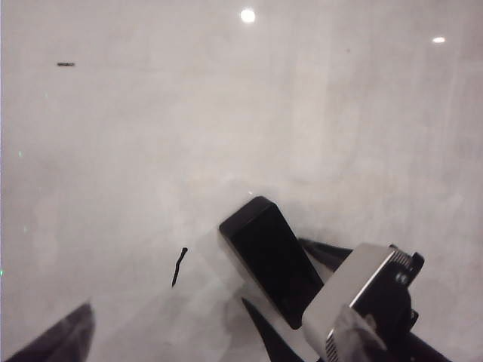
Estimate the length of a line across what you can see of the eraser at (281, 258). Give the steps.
Real size ≈ 5.0 cm
Edge pixels: (253, 278), (300, 246)
Size in pixels = √((300 - 253)² + (278 - 246)²) = 57 px
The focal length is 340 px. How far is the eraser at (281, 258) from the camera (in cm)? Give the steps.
Depth = focal length · real size / size in pixels = 340 · 5.0 / 57 = 29.8 cm
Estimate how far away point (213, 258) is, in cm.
30.5
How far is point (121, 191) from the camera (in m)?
0.26
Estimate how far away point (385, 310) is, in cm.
19.4
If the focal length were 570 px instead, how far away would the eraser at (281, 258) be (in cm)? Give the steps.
Depth = focal length · real size / size in pixels = 570 · 5.0 / 57 = 50.0 cm
